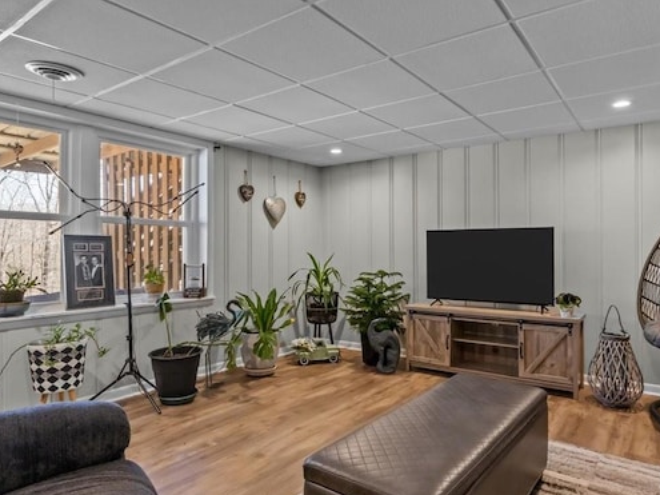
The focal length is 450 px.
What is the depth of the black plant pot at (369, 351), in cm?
472.3
